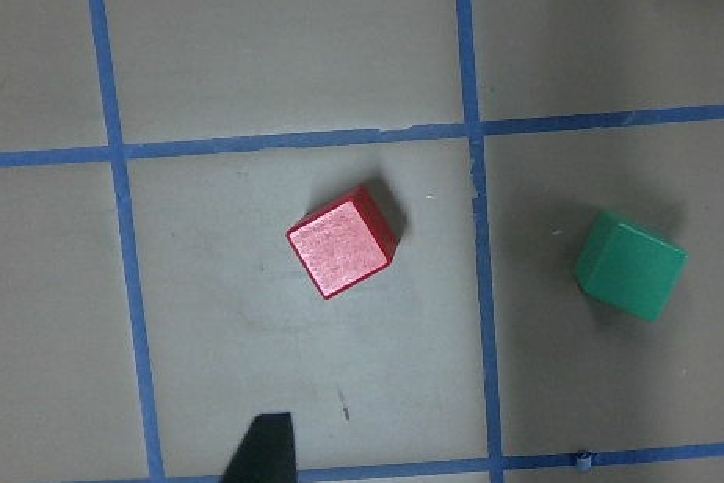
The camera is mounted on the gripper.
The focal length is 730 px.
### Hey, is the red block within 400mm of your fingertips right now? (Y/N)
Y

